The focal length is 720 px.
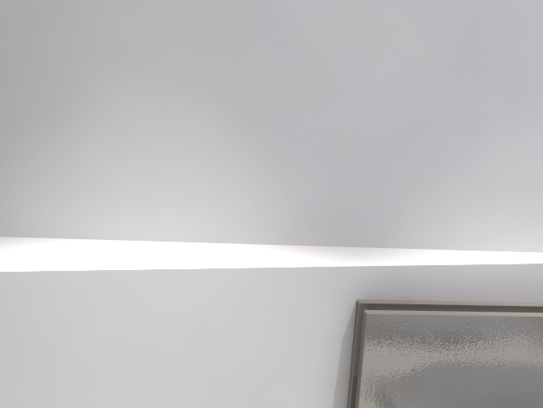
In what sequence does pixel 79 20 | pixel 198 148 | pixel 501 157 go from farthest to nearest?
1. pixel 501 157
2. pixel 198 148
3. pixel 79 20

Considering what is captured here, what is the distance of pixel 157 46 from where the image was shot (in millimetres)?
1561

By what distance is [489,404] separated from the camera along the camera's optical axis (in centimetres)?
164

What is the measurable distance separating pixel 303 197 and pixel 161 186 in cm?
33

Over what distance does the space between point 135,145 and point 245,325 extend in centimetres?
46

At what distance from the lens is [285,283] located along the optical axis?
5.17ft

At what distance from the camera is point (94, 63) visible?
5.09 feet

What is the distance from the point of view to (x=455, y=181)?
68.7 inches

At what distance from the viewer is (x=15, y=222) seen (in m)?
1.61

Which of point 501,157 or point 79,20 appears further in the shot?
point 501,157

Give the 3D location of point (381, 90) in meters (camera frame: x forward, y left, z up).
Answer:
(1.66, -0.25, 0.26)

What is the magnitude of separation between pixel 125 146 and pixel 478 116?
0.83 meters

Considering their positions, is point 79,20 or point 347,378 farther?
point 347,378

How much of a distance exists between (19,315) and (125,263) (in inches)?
9.0

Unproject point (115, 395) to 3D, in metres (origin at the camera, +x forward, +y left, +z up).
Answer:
(1.54, 0.33, -0.40)

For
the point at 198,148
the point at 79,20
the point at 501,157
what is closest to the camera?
the point at 79,20

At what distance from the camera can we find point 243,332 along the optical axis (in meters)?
1.58

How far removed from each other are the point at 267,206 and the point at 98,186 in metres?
0.39

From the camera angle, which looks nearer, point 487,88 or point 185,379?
point 185,379

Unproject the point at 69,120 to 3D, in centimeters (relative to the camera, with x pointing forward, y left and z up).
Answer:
(157, 44, 18)

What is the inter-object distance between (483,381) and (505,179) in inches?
19.0

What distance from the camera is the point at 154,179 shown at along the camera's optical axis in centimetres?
163

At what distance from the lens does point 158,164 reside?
64.0 inches
